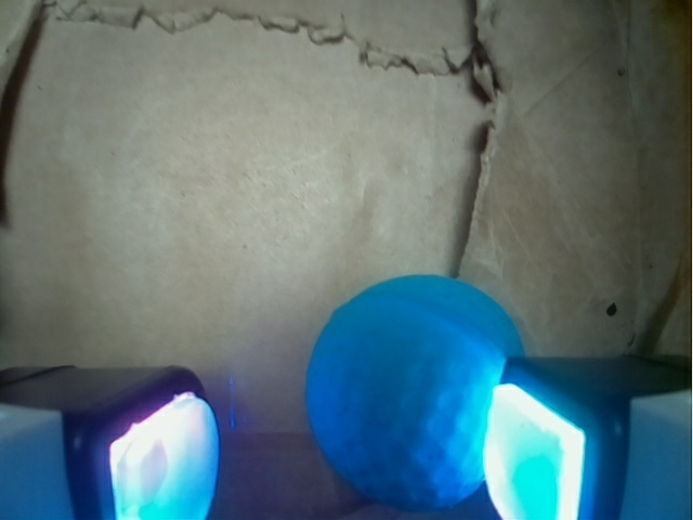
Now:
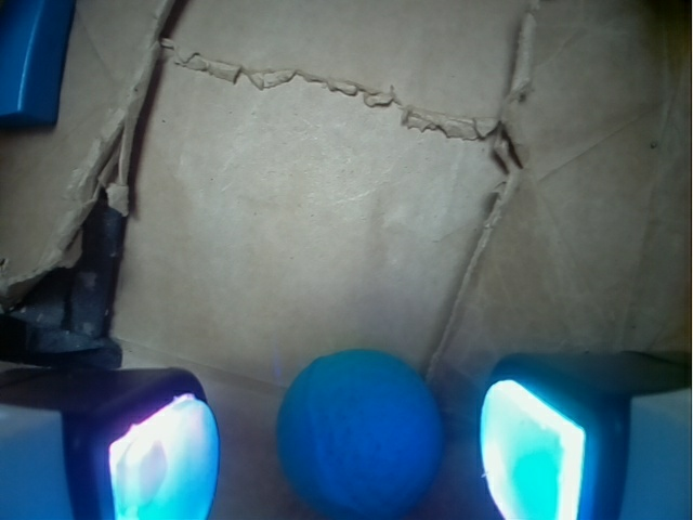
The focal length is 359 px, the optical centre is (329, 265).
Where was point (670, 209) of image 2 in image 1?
[654, 134]
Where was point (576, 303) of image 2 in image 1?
[591, 249]
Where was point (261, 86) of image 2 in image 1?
[171, 28]
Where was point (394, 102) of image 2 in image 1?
[347, 37]
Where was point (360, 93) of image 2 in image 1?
[302, 29]
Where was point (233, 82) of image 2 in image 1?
[132, 28]
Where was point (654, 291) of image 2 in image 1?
[660, 222]
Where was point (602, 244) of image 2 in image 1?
[600, 179]
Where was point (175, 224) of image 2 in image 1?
[65, 226]
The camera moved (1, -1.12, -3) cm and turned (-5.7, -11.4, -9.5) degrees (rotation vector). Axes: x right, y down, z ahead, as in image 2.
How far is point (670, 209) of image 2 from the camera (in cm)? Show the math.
In image 1: (654, 134)
Lens distortion: too large to triangulate
Depth ≈ 9.7 cm
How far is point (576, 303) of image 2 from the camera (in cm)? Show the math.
In image 1: (591, 249)
Lens distortion: too large to triangulate
Depth ≈ 10.3 cm
